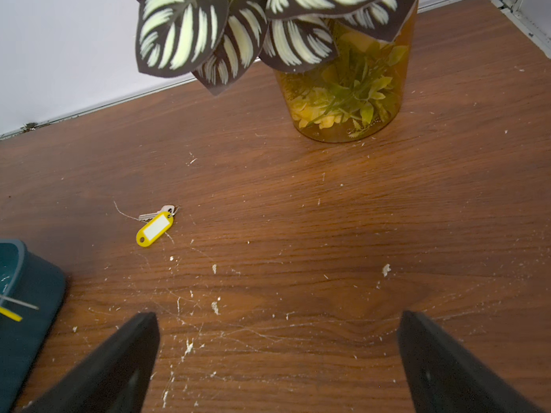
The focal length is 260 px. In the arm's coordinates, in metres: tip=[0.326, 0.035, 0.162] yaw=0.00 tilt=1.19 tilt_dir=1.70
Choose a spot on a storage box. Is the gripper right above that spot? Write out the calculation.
Storage box: at (37, 288)
Where the gripper would land: (335, 379)
Error right in the image ~ -0.289 m
Error up in the image ~ 0.073 m
Image right, in the arm's axes = (cos(yaw), sin(yaw)) = (cos(0.00), sin(0.00)) = (1.000, 0.000)
Image up, in the arm's axes = (-sin(yaw), cos(yaw)) = (0.000, 1.000)
Move = error right * image right + error up * image up = -0.289 * (1.000, 0.000) + 0.073 * (0.000, 1.000) = (-0.289, 0.073) m
Target = tip + move = (0.326, 0.035) + (-0.289, 0.073) = (0.037, 0.108) m
Length of the move = sqrt((-0.289)**2 + 0.073**2) = 0.298 m
Lined up (within 0.02 m)? 0.298 >= 0.02, so no
